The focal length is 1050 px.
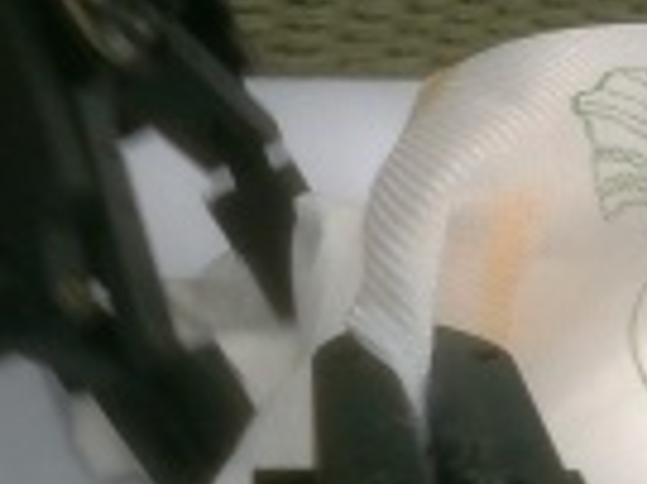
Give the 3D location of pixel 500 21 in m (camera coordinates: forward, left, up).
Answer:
(0.435, -0.072, 0.089)

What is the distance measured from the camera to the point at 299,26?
389 mm

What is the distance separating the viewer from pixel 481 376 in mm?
100

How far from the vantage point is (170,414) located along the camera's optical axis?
0.18 meters

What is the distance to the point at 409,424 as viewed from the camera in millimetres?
90

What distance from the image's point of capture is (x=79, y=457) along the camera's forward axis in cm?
26.4

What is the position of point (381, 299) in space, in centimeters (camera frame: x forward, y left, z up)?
(11.7, -0.6, -0.7)

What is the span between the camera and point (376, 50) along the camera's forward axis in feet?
1.36

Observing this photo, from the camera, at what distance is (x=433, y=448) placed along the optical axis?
0.288 ft

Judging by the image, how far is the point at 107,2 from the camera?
17.7 centimetres

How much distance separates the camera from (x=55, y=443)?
0.27m

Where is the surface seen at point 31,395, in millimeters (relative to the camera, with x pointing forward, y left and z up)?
(271, 77, -41)
